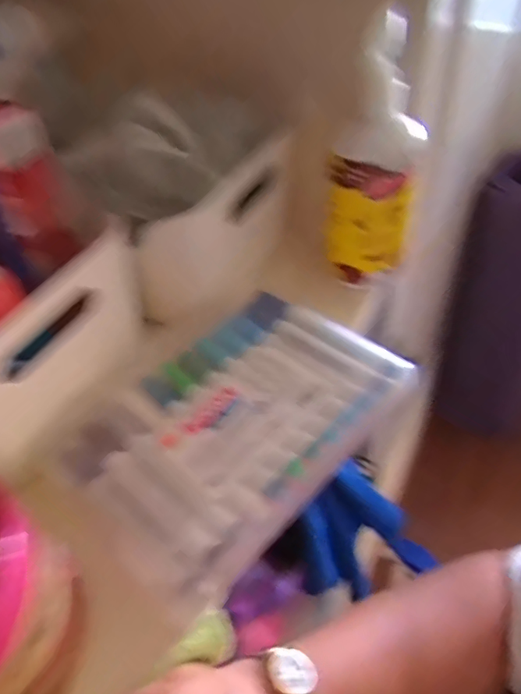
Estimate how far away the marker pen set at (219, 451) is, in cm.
29.1
